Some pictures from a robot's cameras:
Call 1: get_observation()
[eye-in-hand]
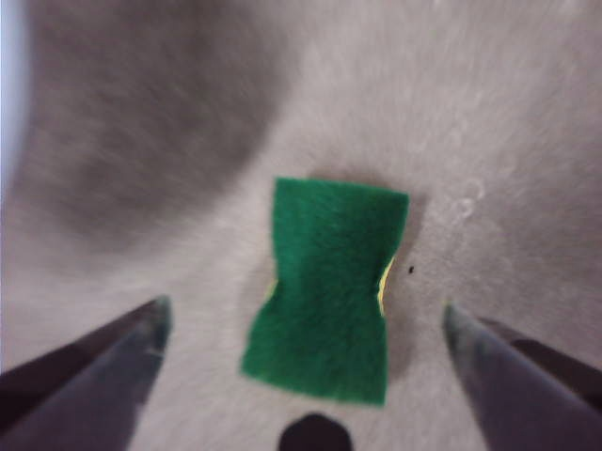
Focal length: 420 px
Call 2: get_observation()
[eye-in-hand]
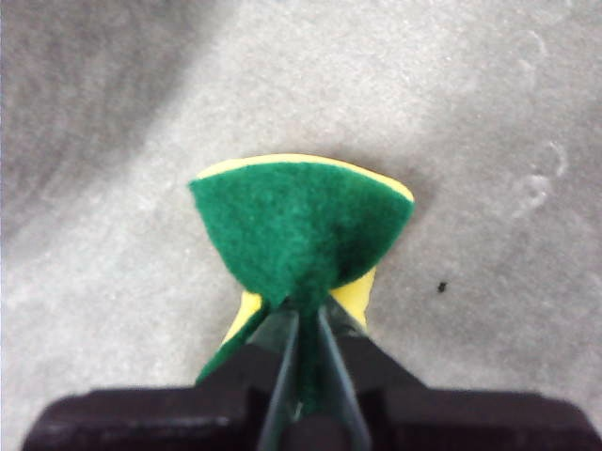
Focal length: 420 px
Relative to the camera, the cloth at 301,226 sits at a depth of 5.0in.
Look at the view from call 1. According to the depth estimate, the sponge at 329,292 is 7.8in from the camera.
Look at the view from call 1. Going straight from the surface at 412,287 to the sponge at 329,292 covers 2.1in.
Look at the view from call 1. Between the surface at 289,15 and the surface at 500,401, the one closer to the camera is the surface at 500,401.
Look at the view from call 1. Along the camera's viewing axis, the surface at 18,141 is 10.3in out.
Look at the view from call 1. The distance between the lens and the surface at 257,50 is 10.5in.
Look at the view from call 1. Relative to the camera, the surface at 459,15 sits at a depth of 10.2in.
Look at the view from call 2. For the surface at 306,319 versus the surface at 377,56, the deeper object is the surface at 377,56.
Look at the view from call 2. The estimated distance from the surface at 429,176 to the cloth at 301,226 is 2.0in.
